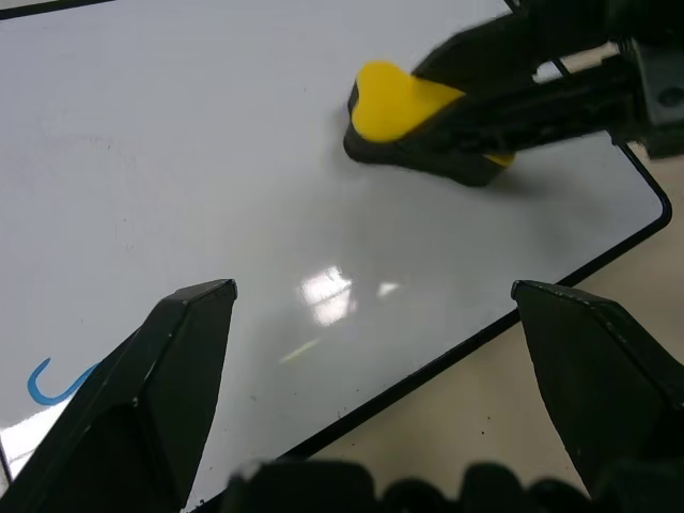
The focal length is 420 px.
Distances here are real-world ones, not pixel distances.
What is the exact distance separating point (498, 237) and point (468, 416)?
0.237 feet

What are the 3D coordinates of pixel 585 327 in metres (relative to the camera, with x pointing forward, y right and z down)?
(0.077, 0.045, 0.013)

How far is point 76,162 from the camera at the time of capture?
151 millimetres

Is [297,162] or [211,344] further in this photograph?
[297,162]

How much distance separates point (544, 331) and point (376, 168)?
10.2 centimetres

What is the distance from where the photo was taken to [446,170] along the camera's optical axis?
0.170 metres

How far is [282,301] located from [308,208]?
0.125ft

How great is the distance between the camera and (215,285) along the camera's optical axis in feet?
0.305

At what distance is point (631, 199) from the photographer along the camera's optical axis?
0.195 m

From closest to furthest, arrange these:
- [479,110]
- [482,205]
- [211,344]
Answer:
1. [211,344]
2. [479,110]
3. [482,205]

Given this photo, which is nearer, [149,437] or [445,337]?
[149,437]

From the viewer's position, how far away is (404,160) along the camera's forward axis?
0.170 m

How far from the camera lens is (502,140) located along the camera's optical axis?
0.139 meters

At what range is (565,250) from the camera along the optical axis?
17.6 centimetres

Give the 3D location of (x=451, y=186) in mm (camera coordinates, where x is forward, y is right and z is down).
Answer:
(177, 46, -30)

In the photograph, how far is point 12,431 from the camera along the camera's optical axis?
11.6 cm

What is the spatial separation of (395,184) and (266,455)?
11.1 cm

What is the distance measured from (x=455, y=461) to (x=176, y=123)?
0.520 feet

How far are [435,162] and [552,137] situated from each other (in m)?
0.044

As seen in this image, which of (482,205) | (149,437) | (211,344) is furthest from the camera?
(482,205)

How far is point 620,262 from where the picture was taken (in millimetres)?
181

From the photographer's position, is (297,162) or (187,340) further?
(297,162)

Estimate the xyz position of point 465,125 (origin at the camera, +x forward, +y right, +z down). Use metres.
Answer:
(0.139, 0.041, -0.044)
